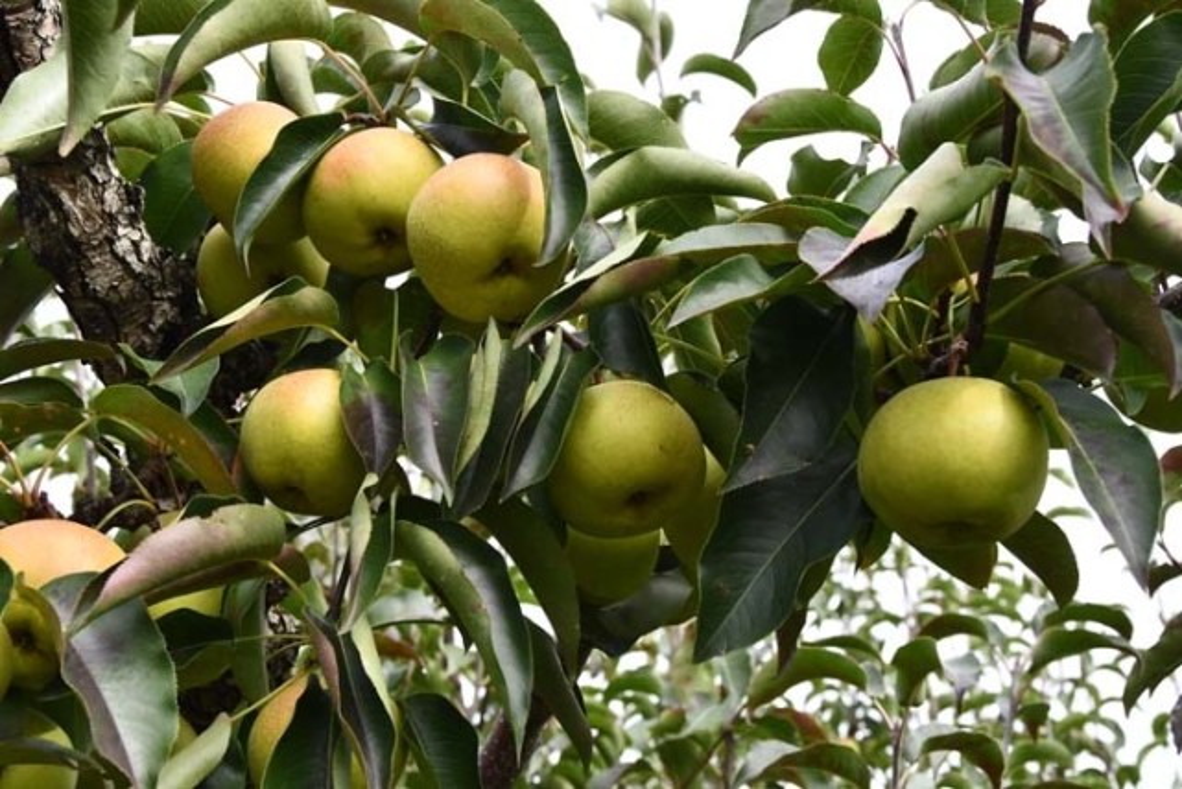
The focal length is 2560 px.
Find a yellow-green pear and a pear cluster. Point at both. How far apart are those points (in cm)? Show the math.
Yellow-green pear: at (954, 463), depth ≈ 94.4 cm
Pear cluster: at (373, 216), depth ≈ 102.9 cm
Gap across the image ≈ 24.2 cm
Depth gap = 102.9 - 94.4 = 8.5 cm
Distance = sqrt(gap across the image^2 + depth gap^2) = sqrt(24.2^2 + 8.5^2) = 25.6 cm
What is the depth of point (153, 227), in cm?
113.7
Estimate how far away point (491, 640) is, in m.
0.95
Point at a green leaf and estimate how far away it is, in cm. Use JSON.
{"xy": [478, 607], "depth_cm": 96.1}
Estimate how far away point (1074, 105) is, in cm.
88.0
